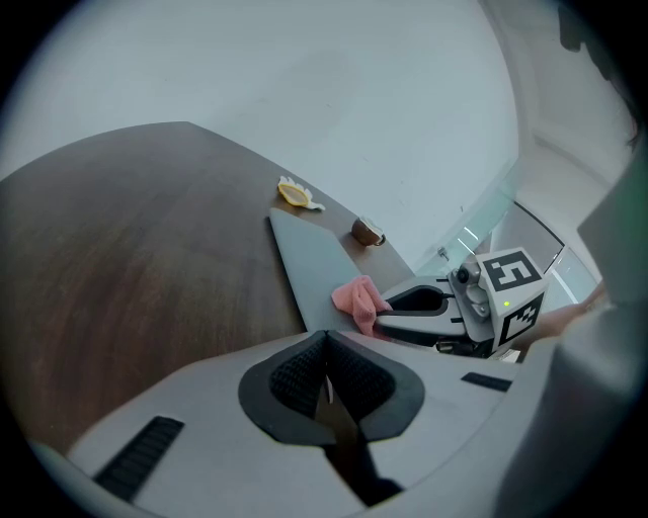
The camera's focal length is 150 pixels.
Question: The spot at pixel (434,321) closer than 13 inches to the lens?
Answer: yes

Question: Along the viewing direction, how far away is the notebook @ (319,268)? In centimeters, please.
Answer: That's 21.3 centimeters.

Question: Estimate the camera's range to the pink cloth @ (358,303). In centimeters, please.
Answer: Depth: 15.0 centimeters.

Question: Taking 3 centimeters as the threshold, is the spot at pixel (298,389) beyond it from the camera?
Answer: yes

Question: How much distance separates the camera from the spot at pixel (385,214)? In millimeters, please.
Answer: Around 958 millimeters.

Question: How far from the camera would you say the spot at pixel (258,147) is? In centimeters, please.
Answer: 51.6 centimeters, roughly.

